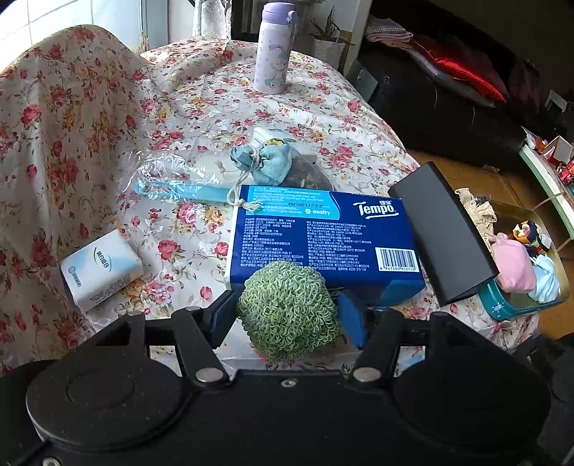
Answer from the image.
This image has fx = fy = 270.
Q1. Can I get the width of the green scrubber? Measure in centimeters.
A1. 4.8

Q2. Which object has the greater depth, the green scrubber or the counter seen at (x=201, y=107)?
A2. counter

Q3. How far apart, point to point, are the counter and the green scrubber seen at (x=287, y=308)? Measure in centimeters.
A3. 38.9

